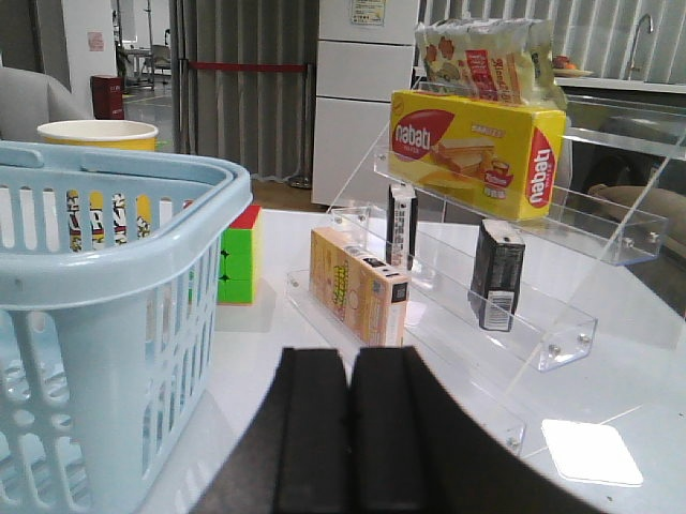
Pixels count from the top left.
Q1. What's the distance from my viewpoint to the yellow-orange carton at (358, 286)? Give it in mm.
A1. Estimated at 502 millimeters.

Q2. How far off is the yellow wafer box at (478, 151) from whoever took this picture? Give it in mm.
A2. Depth: 467 millimeters.

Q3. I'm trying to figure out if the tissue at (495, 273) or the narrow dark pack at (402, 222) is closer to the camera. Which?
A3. Looks like the tissue.

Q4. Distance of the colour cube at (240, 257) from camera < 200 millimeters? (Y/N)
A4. N

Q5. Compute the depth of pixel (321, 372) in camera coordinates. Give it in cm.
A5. Pixel (321, 372) sits about 10.3 centimeters away.

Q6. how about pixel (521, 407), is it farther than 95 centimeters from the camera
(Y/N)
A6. N

